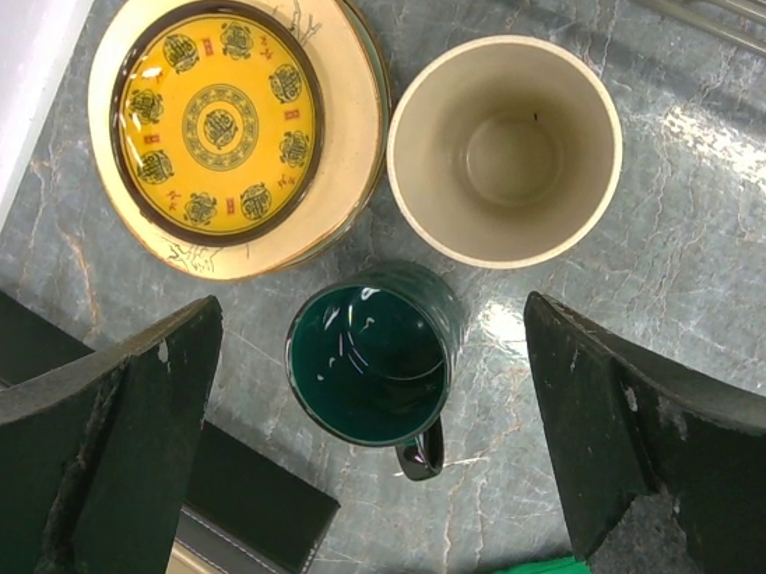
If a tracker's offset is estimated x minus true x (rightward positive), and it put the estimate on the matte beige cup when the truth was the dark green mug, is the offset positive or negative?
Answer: positive
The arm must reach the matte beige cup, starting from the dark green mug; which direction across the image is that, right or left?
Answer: right
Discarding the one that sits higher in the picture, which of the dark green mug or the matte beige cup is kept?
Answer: the dark green mug
